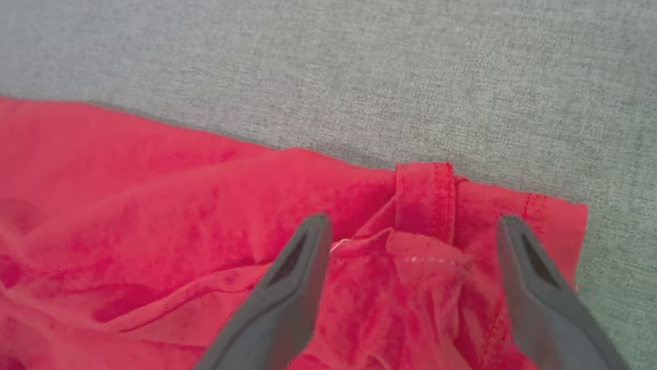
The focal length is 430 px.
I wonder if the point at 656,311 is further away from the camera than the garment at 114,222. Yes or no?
no
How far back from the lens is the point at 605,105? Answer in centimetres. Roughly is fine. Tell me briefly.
13 centimetres or so.
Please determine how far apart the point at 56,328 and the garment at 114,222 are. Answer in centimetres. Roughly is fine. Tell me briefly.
Looks like 5 centimetres.
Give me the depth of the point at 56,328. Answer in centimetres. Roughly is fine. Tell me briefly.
Roughly 19 centimetres.
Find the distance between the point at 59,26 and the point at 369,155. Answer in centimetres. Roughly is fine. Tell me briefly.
Straight line: 21 centimetres.
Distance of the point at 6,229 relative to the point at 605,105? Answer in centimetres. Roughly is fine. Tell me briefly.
It comes to 24 centimetres.
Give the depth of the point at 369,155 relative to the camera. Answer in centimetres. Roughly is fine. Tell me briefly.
It's 16 centimetres away.
